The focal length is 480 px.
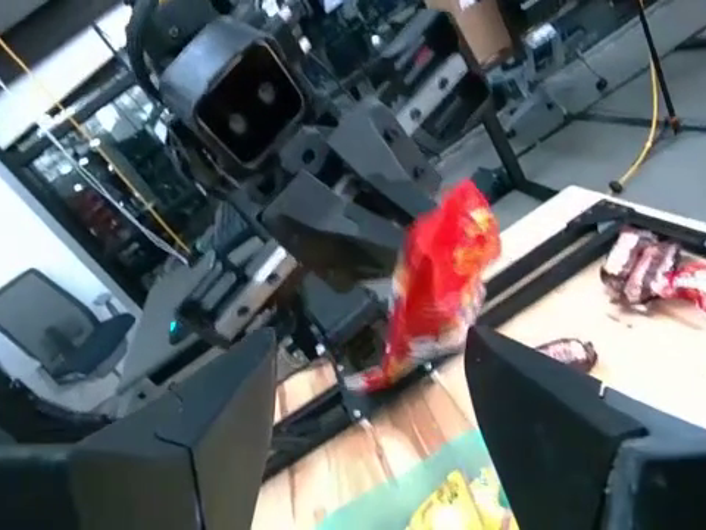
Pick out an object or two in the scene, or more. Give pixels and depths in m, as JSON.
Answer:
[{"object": "red packet", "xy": [443, 295], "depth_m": 0.125}]

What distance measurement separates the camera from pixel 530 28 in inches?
80.78

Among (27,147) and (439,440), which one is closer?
(439,440)

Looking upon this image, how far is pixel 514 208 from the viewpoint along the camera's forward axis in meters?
2.553

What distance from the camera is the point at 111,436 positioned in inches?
2.31

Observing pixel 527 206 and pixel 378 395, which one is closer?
pixel 378 395

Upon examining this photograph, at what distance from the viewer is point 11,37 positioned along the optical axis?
2.786 m

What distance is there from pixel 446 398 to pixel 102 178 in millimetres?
3340

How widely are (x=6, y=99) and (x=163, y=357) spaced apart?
2874 mm

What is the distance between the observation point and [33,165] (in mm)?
3086

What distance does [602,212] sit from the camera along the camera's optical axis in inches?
25.64

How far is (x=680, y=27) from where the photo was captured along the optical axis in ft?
10.386

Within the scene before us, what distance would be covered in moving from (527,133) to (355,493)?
306.9 centimetres

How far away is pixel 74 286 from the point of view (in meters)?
3.234

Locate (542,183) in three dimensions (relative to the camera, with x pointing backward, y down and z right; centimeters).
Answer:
(-261.0, -44.1, 101.5)

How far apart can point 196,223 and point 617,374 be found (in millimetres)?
3358

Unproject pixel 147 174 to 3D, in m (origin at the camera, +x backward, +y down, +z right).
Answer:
(-3.300, -0.640, -1.452)

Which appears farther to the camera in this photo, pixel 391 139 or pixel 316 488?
pixel 316 488
